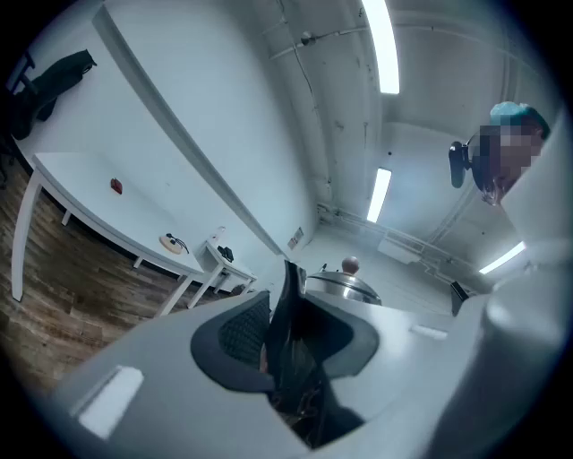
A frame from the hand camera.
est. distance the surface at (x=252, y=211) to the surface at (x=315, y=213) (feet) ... 7
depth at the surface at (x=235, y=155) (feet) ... 5
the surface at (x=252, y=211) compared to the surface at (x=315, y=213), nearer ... surface at (x=252, y=211)
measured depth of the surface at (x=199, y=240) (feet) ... 5
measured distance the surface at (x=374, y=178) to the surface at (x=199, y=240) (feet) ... 10
